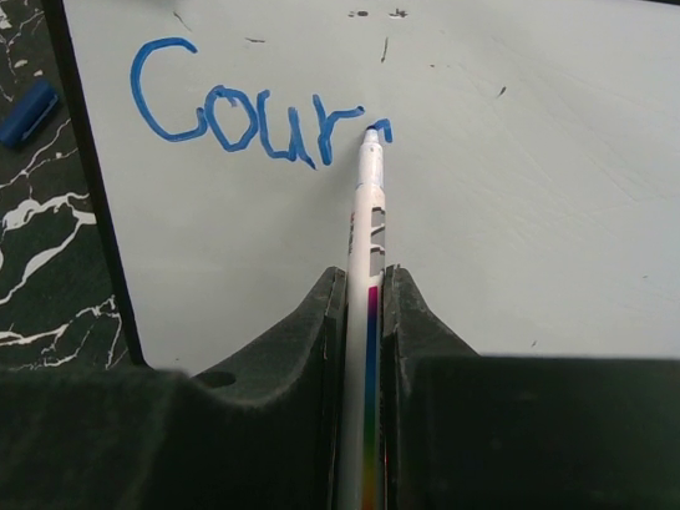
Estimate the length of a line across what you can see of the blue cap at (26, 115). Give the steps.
True size ≈ 4.0 cm
Endpoints: (2, 143), (51, 87)
Apparent size = sqrt((51 - 2)^2 + (143 - 87)^2) = 74 px
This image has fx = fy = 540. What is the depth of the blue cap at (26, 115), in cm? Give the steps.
Distance from the camera = focal length * true size / apparent size = 540 * 4.0 / 74 = 29.2 cm
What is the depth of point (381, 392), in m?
0.108
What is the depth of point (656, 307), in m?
0.248
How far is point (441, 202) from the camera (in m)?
0.207
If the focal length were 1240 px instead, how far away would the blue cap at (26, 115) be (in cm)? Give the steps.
Distance from the camera = focal length * true size / apparent size = 1240 * 4.0 / 74 = 67.0 cm
